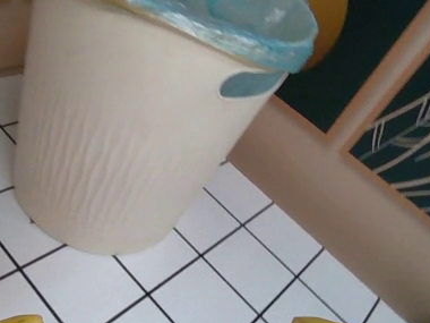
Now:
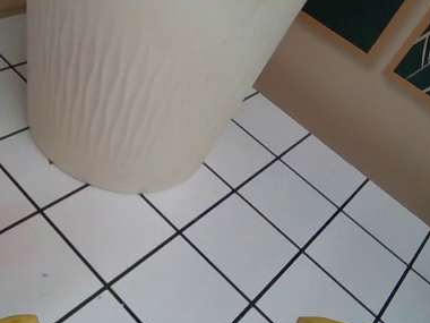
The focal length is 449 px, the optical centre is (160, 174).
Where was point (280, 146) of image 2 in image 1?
[244, 214]
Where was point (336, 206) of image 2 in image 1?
[293, 274]
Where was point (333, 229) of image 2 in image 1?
[289, 295]
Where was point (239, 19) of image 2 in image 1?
[209, 118]
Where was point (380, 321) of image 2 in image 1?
out of view
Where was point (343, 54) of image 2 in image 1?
[305, 133]
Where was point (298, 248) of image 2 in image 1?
[256, 313]
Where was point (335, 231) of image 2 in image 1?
[291, 298]
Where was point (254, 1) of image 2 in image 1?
[222, 104]
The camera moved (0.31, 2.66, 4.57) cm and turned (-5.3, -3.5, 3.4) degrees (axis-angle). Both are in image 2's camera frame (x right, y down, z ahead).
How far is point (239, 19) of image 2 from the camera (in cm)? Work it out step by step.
Same point in image 1: (209, 118)
Lens distortion: small
With the camera's turn undone = (209, 118) rotated by (5.3, 3.5, -3.4) degrees = (233, 71)
Shift in y = 71 - 19 = 52 px
Pixels from centre = 71 - 174 = -103 px
Depth = (focal length * move down - pixels from centre * move ahead) / shift = (449 * 2.66 - (-103) * 4.57) / 52 = (1194.34 - (-470.71)) / 52 = 1665.05 / 52 = 32.0 cm
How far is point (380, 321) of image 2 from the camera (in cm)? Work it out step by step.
Same point in image 1: out of view, so can't triangulate
Depth by eye ≈ 45.8 cm
